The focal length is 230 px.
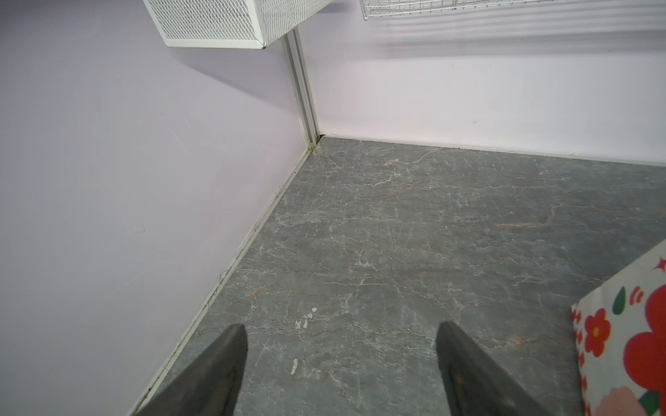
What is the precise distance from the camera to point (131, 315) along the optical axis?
315 mm

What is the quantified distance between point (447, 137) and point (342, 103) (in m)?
0.27

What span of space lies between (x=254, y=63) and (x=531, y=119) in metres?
0.55

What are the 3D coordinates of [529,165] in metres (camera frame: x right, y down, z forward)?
(0.376, -0.071, 0.458)

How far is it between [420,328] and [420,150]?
0.36m

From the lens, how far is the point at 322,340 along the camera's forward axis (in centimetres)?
31.4

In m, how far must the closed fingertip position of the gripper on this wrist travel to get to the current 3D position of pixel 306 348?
0.26

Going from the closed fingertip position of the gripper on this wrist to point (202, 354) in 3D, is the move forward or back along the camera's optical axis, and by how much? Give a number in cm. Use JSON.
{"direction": "back", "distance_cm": 1.9}

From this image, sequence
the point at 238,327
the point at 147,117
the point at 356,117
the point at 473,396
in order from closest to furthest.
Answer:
the point at 473,396, the point at 238,327, the point at 147,117, the point at 356,117

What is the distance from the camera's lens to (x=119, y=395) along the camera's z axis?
31.3 cm

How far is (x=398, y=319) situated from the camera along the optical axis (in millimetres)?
317

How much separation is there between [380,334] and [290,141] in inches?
17.71

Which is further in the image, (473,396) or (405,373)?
(405,373)

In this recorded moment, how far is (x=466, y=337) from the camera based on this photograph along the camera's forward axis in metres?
0.08

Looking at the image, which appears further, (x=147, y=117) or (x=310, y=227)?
(x=310, y=227)

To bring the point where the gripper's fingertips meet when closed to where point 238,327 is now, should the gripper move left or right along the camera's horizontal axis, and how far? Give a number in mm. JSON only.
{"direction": "left", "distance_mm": 39}

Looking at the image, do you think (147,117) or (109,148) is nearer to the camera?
(109,148)

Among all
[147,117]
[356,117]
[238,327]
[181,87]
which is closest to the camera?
[238,327]

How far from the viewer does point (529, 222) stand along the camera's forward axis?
38.1 centimetres

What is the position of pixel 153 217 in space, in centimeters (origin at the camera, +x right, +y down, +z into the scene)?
(-25.5, 1.6, 32.5)

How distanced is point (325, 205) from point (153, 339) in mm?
335

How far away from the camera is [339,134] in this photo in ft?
2.13

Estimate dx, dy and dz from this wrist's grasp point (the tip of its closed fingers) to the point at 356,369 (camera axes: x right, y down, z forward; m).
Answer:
(0.024, 0.138, 0.195)

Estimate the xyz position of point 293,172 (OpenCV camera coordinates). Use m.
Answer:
(-0.107, -0.074, 0.578)

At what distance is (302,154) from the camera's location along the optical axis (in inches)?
25.25

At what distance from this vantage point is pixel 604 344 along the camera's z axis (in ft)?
0.75

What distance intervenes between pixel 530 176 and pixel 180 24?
0.58m
